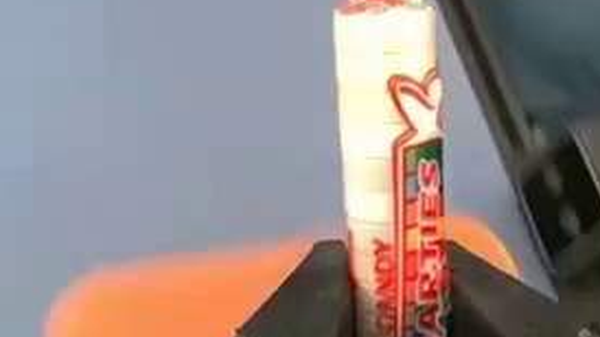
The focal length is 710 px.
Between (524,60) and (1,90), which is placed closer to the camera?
(1,90)

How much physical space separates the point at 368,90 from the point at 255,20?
242 mm

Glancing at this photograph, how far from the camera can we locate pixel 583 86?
61.9cm

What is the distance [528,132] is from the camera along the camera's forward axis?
311mm

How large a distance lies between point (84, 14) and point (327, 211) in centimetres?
13.7

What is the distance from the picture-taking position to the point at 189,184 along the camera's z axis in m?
0.275

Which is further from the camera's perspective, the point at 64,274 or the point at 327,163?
the point at 327,163

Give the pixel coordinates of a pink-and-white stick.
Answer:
(393,178)

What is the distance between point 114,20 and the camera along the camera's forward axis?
0.309m

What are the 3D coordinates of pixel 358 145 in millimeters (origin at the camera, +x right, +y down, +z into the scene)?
(7, -3, 87)

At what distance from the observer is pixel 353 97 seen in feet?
0.286

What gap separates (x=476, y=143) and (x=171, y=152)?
12.7cm

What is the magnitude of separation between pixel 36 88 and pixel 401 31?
235mm

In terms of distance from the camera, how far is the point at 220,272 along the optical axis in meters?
0.193

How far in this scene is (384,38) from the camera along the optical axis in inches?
3.33

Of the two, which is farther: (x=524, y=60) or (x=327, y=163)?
(x=524, y=60)

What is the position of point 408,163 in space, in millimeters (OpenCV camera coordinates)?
(13, -1, 86)

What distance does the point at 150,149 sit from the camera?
27.9 cm
